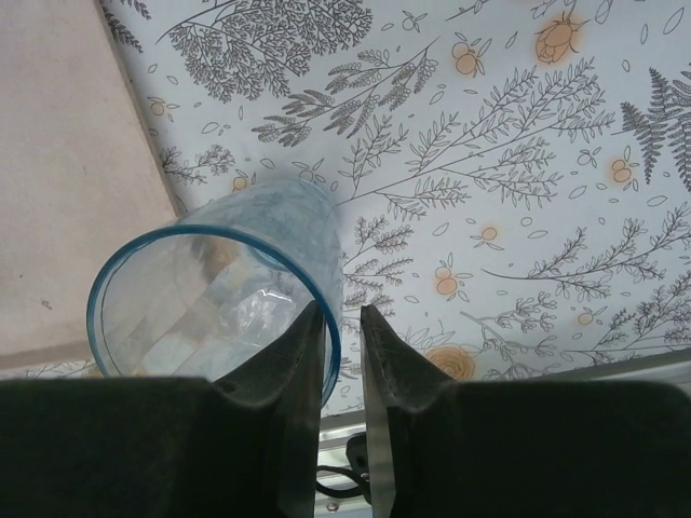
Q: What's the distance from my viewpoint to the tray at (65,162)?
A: 25.8 centimeters
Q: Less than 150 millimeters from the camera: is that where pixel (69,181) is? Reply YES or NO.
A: NO
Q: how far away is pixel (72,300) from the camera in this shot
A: 29.8 centimeters
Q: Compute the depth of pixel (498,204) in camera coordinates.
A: 25.1 centimeters
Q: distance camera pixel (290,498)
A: 7.4 centimeters
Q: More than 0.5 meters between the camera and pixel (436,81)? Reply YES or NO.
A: NO
